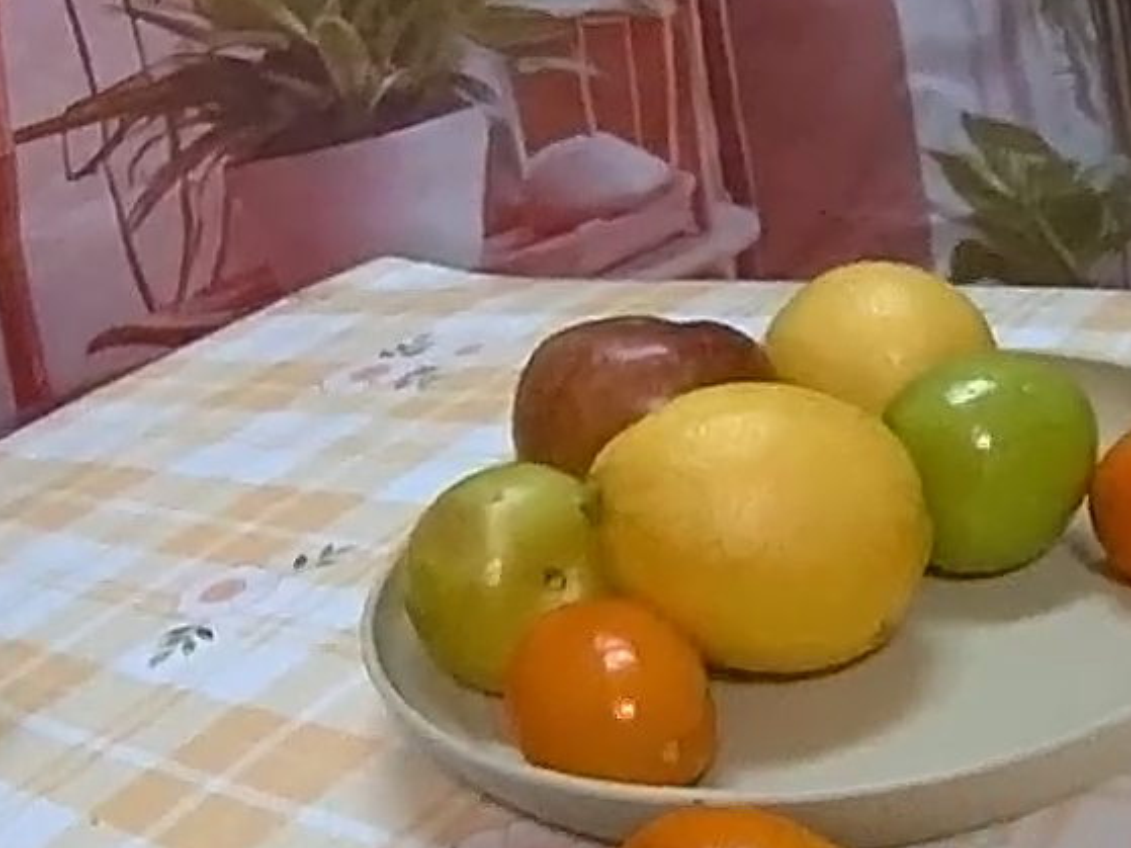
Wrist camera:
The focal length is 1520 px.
> Which vertical rule-of-thirds line is the lemon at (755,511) farther from: right or left?
Left
> Cropping slivers off the image's upper edge, which object is lost sooner, the lemon or the dark red apple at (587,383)?
The dark red apple
> Which half of the photo should I crop off to remove the lemon, left or right?
Right
> Going from the bottom of the image toward the top, which do you get to later: the dark red apple or the lemon?
The dark red apple
